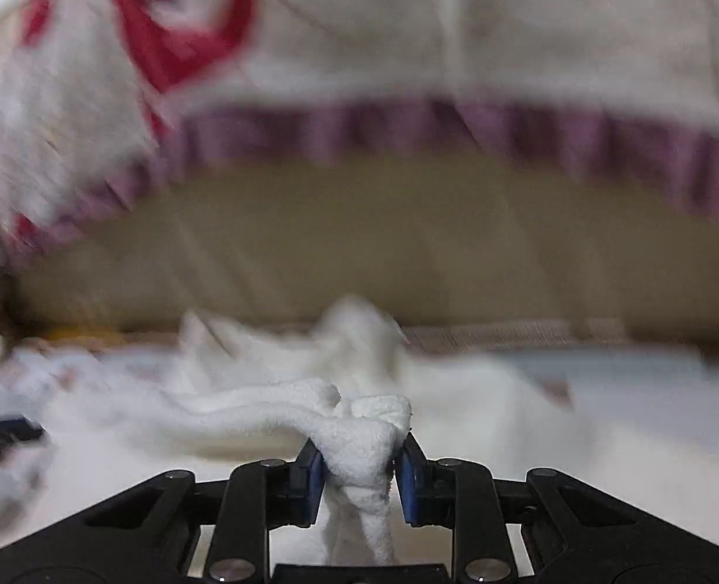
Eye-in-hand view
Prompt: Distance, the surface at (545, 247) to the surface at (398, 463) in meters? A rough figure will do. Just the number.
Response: 0.25

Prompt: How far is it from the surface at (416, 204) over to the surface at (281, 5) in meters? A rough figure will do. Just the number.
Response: 0.19

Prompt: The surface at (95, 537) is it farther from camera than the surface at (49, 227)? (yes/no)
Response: no

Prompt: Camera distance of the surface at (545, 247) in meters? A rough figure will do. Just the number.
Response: 0.31

